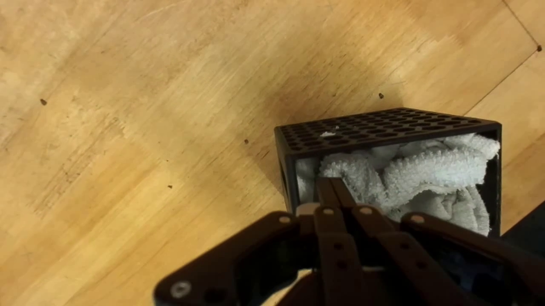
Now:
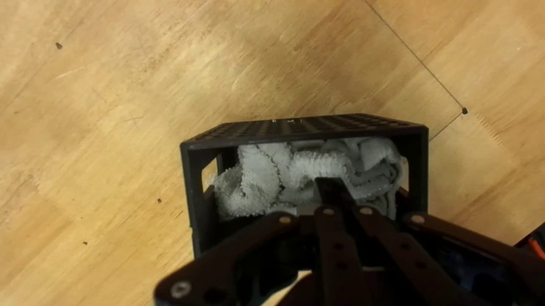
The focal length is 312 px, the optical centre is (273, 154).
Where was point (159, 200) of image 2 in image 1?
[246, 141]
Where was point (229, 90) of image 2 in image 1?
[319, 28]
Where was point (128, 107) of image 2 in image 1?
[219, 46]
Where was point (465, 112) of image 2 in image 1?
[539, 49]
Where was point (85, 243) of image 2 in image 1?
[170, 186]
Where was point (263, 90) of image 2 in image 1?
[352, 28]
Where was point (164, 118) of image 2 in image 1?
[255, 57]
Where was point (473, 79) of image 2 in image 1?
out of view
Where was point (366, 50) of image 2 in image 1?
out of view
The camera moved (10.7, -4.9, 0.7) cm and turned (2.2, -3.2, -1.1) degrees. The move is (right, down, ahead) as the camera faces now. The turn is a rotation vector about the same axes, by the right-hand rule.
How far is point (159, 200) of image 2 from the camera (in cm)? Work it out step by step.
Match in image 1: (246, 141)
Lens distortion: small
Without the rotation = (246, 141) rotated by (-2.2, 3.2, 1.1) degrees = (264, 153)
Disparity in x = 264 - 159 = 105 px
Pixels from centre = 264 - 273 = -9 px
Depth = (focal length * move right - pixels from centre * move ahead) / disparity = (312 * 10.7 - (-9) * 0.7) / 105 = (3338.4 - (-6.3)) / 105 = 3344.7 / 105 = 31.9 cm
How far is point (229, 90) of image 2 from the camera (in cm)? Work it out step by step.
Match in image 1: (319, 28)
Lens distortion: small
Without the rotation = (319, 28) rotated by (-2.2, 3.2, 1.1) degrees = (338, 42)
Disparity in x = 338 - 229 = 109 px
Pixels from centre = 338 - 273 = 65 px
Depth = (focal length * move right - pixels from centre * move ahead) / disparity = (312 * 10.7 - 65 * 0.7) / 109 = (3338.4 - 45.5) / 109 = 3292.9 / 109 = 30.2 cm
